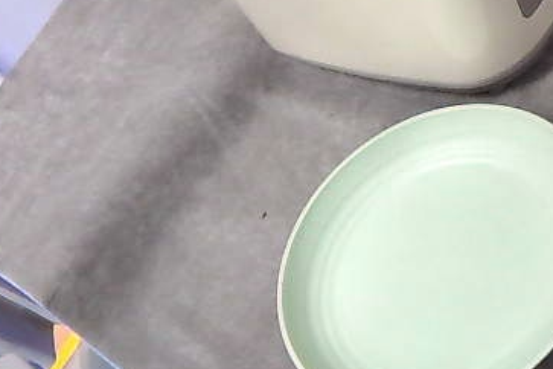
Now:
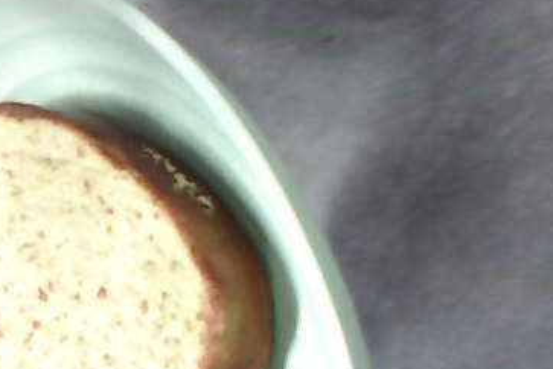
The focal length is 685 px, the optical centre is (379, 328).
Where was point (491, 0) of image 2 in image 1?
[533, 99]
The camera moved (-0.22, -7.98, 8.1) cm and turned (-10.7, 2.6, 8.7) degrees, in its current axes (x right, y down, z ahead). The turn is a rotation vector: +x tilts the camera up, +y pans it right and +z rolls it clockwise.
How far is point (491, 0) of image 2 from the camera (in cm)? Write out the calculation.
Match in image 1: (533, 99)
Lens distortion: small
With the camera's turn undone = (533, 99) rotated by (10.7, -2.6, -8.7) degrees = (463, -72)
Shift in y = -72 − 0 = -72 px
Pixels from centre = -72 − 328 = -400 px
Depth = (focal length × move down − pixels from centre × move ahead) / shift = (685 × (-7.98) − (-400) × 8.1) / (-72) = (-5466.3 − (-3240)) / (-72) = -2226.3 / (-72) = 30.9 cm
